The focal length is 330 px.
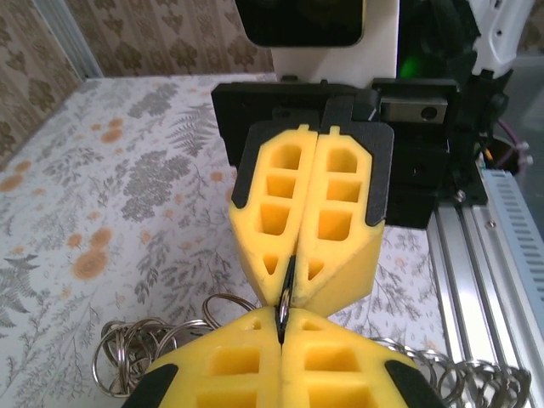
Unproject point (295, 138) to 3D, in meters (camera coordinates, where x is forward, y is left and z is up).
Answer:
(0.118, -0.007, 0.024)

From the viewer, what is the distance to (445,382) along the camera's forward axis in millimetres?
305

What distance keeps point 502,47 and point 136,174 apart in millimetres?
518

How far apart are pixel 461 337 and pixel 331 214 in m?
0.316

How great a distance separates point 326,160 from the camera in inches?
4.44

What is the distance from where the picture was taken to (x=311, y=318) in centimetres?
8.3

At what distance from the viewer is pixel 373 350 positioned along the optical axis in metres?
0.067

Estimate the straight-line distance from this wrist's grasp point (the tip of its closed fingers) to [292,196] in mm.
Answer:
39

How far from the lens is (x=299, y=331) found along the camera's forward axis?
0.077 meters

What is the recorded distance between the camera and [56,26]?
722 mm

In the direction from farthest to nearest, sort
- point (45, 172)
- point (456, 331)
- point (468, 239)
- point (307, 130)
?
point (45, 172) > point (468, 239) > point (456, 331) > point (307, 130)

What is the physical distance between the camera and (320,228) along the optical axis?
106 mm

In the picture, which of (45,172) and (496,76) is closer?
(496,76)

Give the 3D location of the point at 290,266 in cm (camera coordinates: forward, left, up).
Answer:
(9.7, -0.4, -1.8)

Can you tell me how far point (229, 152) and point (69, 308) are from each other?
0.361 meters

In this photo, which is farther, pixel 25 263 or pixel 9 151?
pixel 9 151

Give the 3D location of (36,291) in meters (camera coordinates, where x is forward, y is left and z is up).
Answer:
(0.417, 0.303, -0.111)

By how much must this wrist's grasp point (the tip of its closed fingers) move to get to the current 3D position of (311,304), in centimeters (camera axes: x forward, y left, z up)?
(0.1, -0.9, 0.6)

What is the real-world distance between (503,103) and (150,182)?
1.616 feet

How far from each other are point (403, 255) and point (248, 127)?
31.6 cm

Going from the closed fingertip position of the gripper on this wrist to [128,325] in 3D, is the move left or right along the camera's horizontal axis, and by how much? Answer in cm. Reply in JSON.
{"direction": "left", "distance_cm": 15.8}

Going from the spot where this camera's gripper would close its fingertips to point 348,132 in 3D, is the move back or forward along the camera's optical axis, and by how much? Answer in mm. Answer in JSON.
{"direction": "forward", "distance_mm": 22}

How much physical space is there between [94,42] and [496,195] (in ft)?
2.880

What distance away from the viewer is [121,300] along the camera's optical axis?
15.65 inches

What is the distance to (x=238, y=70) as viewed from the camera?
0.775 meters

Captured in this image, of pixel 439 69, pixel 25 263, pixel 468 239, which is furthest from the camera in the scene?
pixel 25 263
